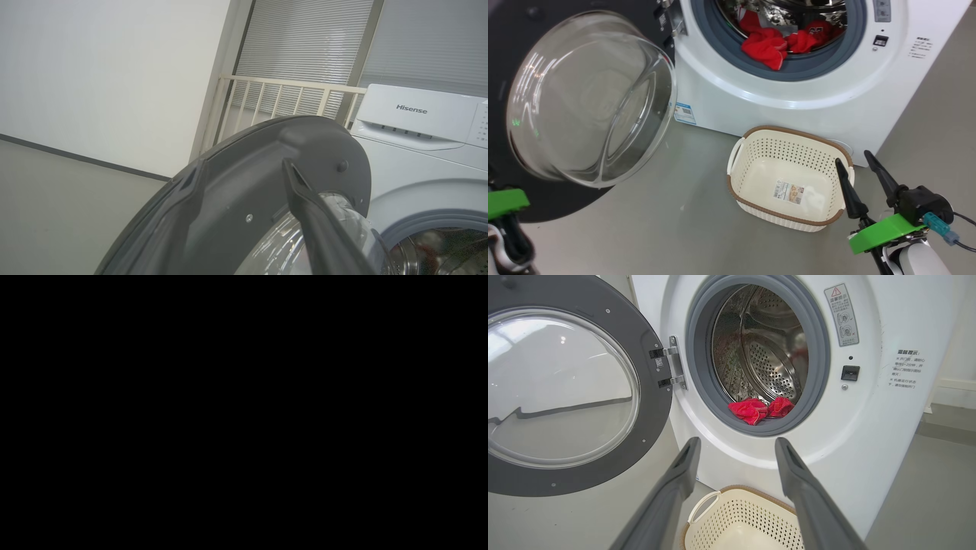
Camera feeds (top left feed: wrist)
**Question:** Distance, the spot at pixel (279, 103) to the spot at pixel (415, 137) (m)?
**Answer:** Approx. 0.97 m

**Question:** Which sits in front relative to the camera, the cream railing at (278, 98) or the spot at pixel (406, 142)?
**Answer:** The spot at pixel (406, 142)

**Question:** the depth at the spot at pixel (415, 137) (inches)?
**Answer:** Approx. 14 in

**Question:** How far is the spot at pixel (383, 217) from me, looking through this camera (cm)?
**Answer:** Approx. 39 cm

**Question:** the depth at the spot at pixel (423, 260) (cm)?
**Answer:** Approx. 39 cm

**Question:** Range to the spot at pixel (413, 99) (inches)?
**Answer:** Approx. 15 in

